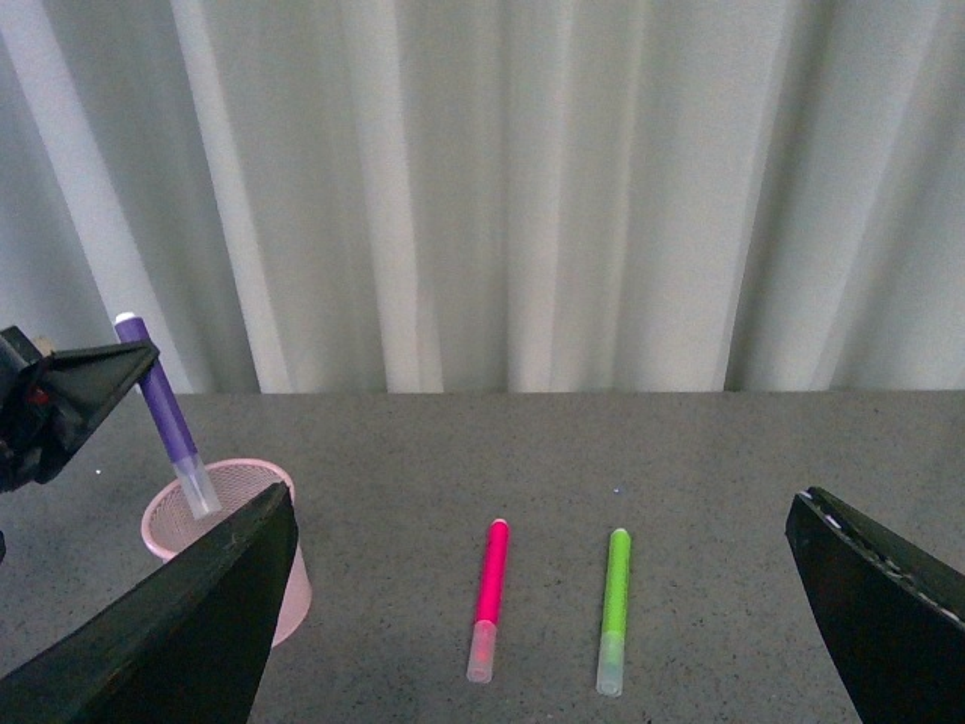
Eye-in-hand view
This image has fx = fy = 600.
What is the two-direction offset between the gripper axis and the pink pen at <490, 587>?
=> 0.3 cm to the left, 27.5 cm down.
Looking through the wrist camera, do I go up or down to face the green pen at <618, 569> head-on?
=> Down.
What's the sideways correction so the jaws line up with the pink cup?
=> 20.5 cm to the left.
How far in front of the tool tip does the green pen at <618, 569> sit along the tool axis, ignoring sideways offset?
=> 22.8 cm.
Can you see if the green pen at <618, 569> is left of the fingertips?
=> No.
What's the along-axis gap between the gripper tips and the purple pen at <128, 325>?
=> 21.9 cm.
is the purple pen at <128, 325> left of the jaws
=> Yes.
